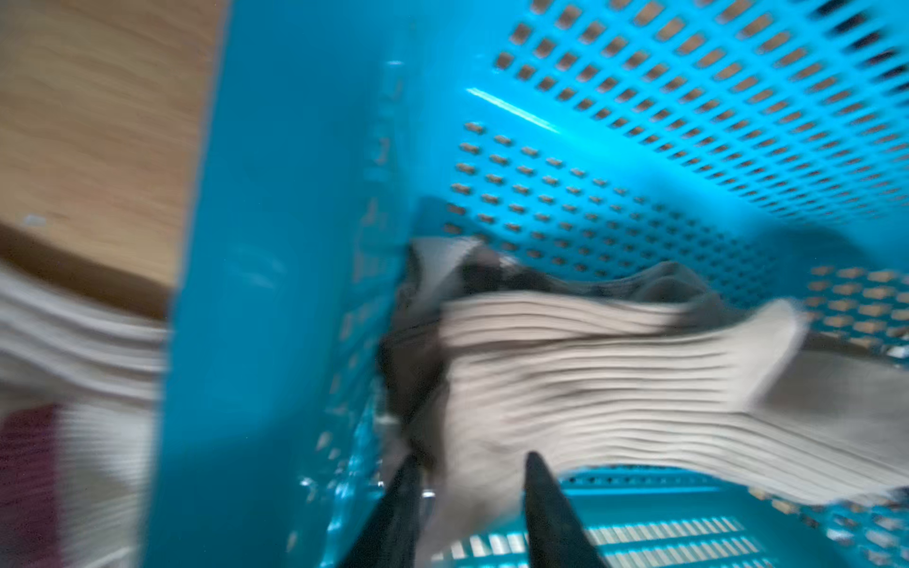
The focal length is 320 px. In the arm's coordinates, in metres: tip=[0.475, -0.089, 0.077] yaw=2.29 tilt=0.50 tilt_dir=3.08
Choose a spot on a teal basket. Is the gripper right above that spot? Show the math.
Teal basket: pixel (617, 137)
Spot straight below the gripper: (414, 382)
Offset right in the picture ≈ 0.098 m
Offset up in the picture ≈ 0.111 m
Picture right, in the arm's axes = (cos(yaw), sin(yaw)) = (cos(2.29), sin(2.29)) = (-0.659, 0.752)
Picture up, in the arm's axes = (-sin(yaw), cos(yaw)) = (-0.752, -0.659)
Move = offset right * picture right + offset up * picture up = 0.098 * (-0.659, 0.752) + 0.111 * (-0.752, -0.659) = (-0.148, 0.001) m
New position = tip + move = (0.475, -0.089) + (-0.148, 0.001) = (0.327, -0.088) m
Length of the move = sqrt((-0.148)^2 + 0.001^2) = 0.148 m
Lined up (within 0.02 m)? 0.148 >= 0.02, so no
